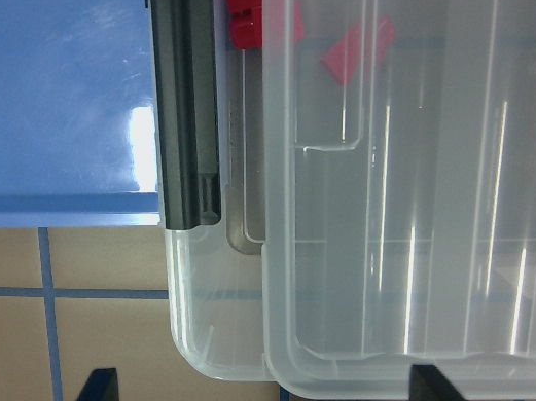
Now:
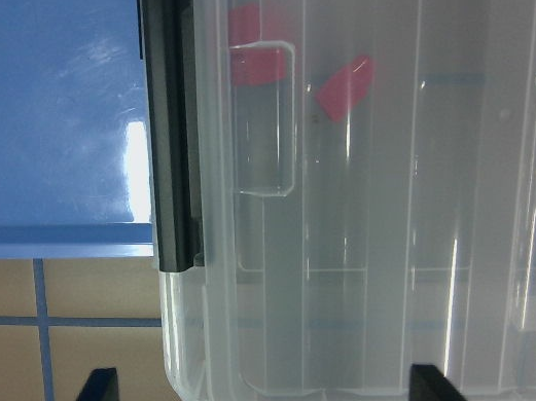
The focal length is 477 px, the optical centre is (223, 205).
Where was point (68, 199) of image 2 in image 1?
[73, 168]
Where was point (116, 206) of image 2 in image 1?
[122, 175]
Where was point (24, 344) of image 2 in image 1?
[30, 316]
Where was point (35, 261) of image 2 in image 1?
[40, 230]
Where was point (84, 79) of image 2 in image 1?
[89, 44]
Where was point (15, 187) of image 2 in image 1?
[20, 156]
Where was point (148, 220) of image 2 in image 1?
[154, 189]
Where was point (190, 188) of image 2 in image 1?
[197, 142]
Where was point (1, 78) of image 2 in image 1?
[5, 43]
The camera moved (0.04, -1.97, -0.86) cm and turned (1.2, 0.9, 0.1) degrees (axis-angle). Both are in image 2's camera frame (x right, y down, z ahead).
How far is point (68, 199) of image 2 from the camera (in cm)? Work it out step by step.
Same point in image 1: (73, 168)
Lens distortion: small
Without the rotation = (73, 168) rotated by (-1.2, -0.9, -0.1) degrees = (65, 178)
Shift in y = 178 - 199 = -21 px
Pixels from centre = 178 - 205 = -27 px
Depth = (focal length × move down - pixels from centre × move ahead) / shift = (477 × (-1.97) - (-27) × (-0.86)) / (-21) = (-939.69 - 23.22) / (-21) = -962.91 / (-21) = 45.9 cm
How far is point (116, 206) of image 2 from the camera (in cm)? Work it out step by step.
Same point in image 1: (122, 175)
Lens distortion: small
Without the rotation = (122, 175) rotated by (-1.2, -0.9, -0.1) degrees = (114, 185)
Shift in y = 185 - 206 = -21 px
Pixels from centre = 185 - 205 = -20 px
Depth = (focal length × move down - pixels from centre × move ahead) / shift = (477 × (-1.97) - (-20) × (-0.86)) / (-21) = (-939.69 - 17.2) / (-21) = -956.89 / (-21) = 45.6 cm
